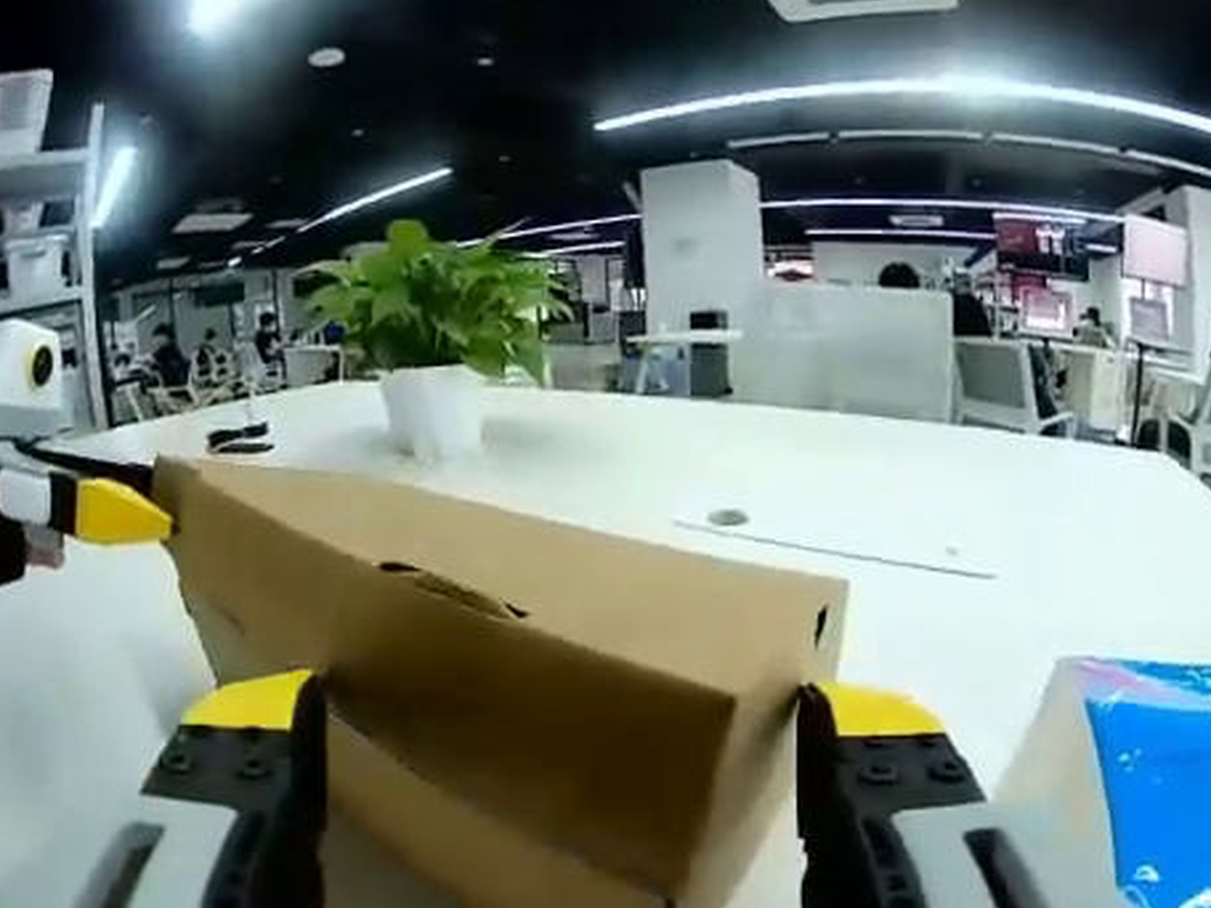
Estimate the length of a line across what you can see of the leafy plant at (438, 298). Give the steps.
Actual span ≈ 17.0 cm
Edges: (433, 364), (443, 242)
Apparent span = √((443 - 433)² + (364 - 242)²) = 122 px
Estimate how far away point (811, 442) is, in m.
0.756
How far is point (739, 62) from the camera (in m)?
2.770
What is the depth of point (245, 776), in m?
0.066
